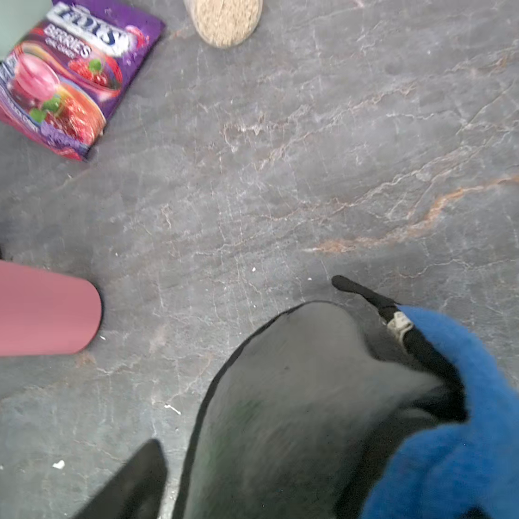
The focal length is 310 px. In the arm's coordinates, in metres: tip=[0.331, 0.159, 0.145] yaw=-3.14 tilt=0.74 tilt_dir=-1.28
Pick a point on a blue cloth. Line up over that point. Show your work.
Blue cloth: at (445, 461)
Spot straight below the gripper: (329, 398)
Offset right in the image ≈ 0.042 m
Offset up in the image ≈ 0.006 m (as if seen from straight overhead; perspective puts the point's pixel below the landing spot)
Image right, in the arm's axes = (cos(yaw), sin(yaw)) = (cos(-3.14), sin(-3.14)) = (-1.000, -0.002)
Image up, in the arm's axes = (-sin(yaw), cos(yaw)) = (0.002, -1.000)
Move = offset right · image right + offset up · image up = 0.042 · (-1.000, -0.002) + 0.006 · (0.002, -1.000) = (-0.042, -0.006) m
Target = tip + move = (0.331, 0.159) + (-0.042, -0.006) = (0.289, 0.153) m
Distance to move = √((-0.042)² + (-0.006)²) = 0.042 m
Lined up already (within 0.02 m)? 0.042 ≥ 0.02, so no
